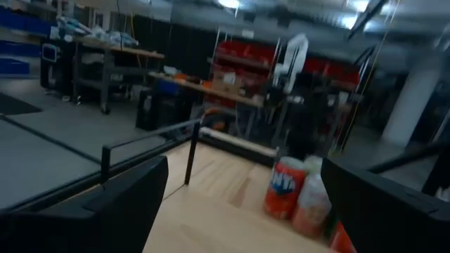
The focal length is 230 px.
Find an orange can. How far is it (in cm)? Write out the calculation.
Position in the image: (290, 173)
Edge pixels: (273, 216), (294, 158)
Size in pixels = sqrt((294 - 273)^2 + (216 - 158)^2) = 62 px
Actual size: about 13.0 cm
Depth = focal length * actual size / size in pixels = 230 * 13.0 / 62 = 48.2 cm
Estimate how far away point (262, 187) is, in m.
0.60
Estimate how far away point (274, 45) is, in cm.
367.3
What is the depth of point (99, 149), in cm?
232.9
